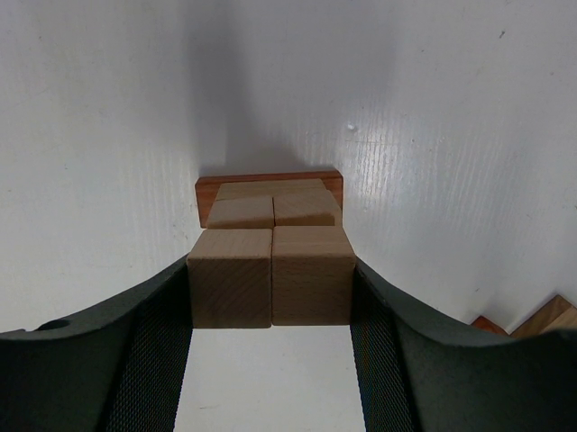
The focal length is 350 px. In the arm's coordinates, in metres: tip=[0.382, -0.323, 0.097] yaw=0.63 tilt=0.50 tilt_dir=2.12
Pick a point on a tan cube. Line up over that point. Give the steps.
Tan cube: pixel (313, 256)
Going straight down, the gripper lands at: (273, 260)
Offset right in the picture ≈ 0.015 m
Offset up in the picture ≈ 0.012 m
Picture right, in the arm's axes = (cos(yaw), sin(yaw)) = (cos(0.63), sin(0.63)) = (0.808, 0.589)
Picture up, in the arm's axes = (-sin(yaw), cos(yaw)) = (-0.589, 0.808)
Move = offset right × picture right + offset up × picture up = 0.015 × (0.808, 0.589) + 0.012 × (-0.589, 0.808) = (0.005, 0.019) m
Goal = tip + move = (0.382, -0.323) + (0.005, 0.019) = (0.387, -0.304) m
Length of the move = √(0.005² + 0.019²) = 0.01965 m
Already lined up (within 0.02 m)? 0.01965 < 0.02, so yes
